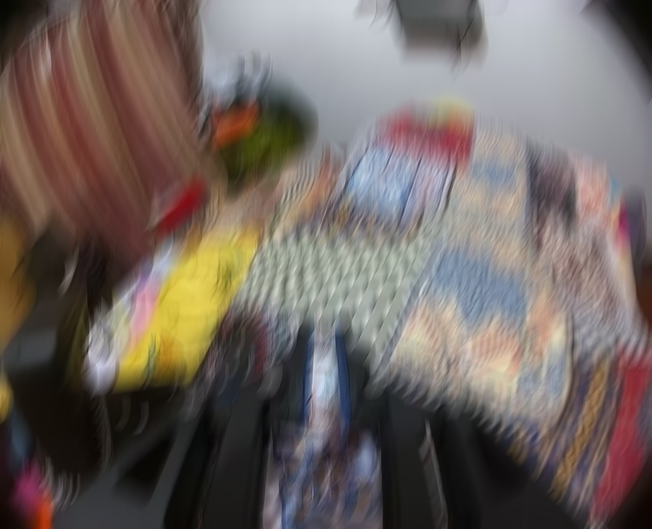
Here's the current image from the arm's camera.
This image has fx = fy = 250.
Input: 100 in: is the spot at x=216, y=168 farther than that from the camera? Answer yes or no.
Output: no
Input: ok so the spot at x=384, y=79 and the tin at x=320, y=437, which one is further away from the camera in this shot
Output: the spot at x=384, y=79
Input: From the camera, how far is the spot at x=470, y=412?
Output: approx. 2.1 in
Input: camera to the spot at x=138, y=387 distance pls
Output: approx. 4.9 in
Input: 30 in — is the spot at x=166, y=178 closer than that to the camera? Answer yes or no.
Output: no
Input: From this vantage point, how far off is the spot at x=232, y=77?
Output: approx. 45.3 in
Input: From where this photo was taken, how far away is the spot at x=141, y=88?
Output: approx. 41.2 in
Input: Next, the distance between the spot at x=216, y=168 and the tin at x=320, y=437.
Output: approx. 71.7 in
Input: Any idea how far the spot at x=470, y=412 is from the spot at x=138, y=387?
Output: approx. 7.3 in
